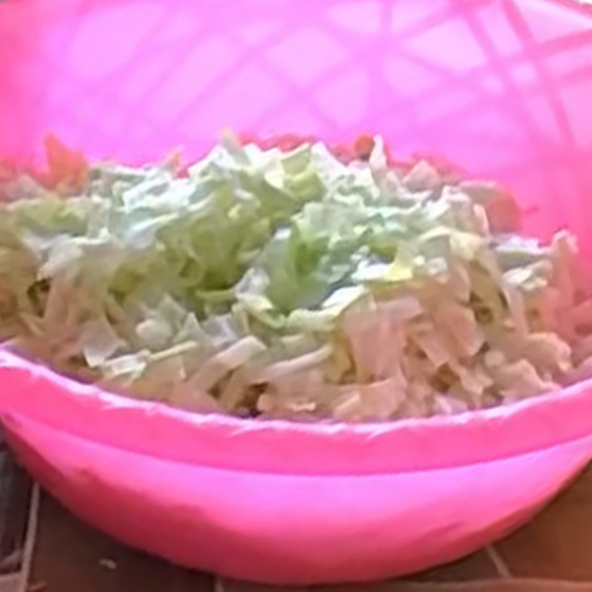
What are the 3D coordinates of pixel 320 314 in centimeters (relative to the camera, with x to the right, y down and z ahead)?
(0.6, 0.5, 33.2)

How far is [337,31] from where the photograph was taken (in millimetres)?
457

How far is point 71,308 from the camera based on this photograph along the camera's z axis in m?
0.336

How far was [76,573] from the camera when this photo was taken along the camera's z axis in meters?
0.340

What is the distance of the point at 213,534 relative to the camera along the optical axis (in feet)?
1.030

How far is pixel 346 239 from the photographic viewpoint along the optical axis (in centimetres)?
34.7

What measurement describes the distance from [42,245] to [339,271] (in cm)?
7.9

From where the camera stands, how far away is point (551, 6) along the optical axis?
42.9 cm

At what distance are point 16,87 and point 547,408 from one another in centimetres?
21.9

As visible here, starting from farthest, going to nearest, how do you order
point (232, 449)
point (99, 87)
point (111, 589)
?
point (99, 87), point (111, 589), point (232, 449)

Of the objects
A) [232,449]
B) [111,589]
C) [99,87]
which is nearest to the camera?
[232,449]

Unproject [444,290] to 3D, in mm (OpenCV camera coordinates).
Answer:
(40, -1, 355)

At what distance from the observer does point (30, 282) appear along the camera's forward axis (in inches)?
13.76

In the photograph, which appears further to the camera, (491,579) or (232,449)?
(491,579)

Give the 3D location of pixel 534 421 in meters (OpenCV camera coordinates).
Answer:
(0.048, 0.026, 0.264)

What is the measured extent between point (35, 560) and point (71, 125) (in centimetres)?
15.6

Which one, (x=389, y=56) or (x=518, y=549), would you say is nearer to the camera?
(x=518, y=549)

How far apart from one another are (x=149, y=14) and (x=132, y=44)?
1.1 centimetres

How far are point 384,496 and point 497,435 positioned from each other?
0.033 meters

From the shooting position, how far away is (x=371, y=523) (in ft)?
0.979

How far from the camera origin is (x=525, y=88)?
0.439 m

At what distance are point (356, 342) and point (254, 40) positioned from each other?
16.2 cm

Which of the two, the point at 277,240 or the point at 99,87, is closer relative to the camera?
the point at 277,240
